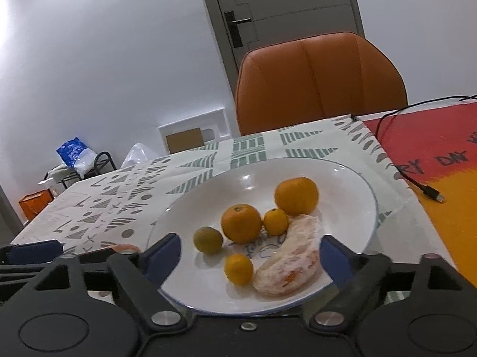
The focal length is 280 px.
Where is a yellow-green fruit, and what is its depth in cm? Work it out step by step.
Pixel: (208, 240)
Edges: (193, 235), (221, 245)
Size in the image = sqrt((221 - 193)^2 + (245 - 235)^2) = 30 px
Real size: about 2.8 cm
Depth = focal length * real size / size in the image = 280 * 2.8 / 30 = 26.1 cm
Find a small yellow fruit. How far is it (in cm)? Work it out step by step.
Pixel: (237, 267)
Edges: (224, 269), (253, 269)
Size in the image = 253 - 224 = 29 px
Real size: about 2.2 cm
Depth = focal length * real size / size in the image = 280 * 2.2 / 29 = 21.2 cm
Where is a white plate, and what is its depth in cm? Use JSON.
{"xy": [347, 207], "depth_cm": 23.5}
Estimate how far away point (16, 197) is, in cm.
208.4
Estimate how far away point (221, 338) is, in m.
0.051
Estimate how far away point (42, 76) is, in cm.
162.7
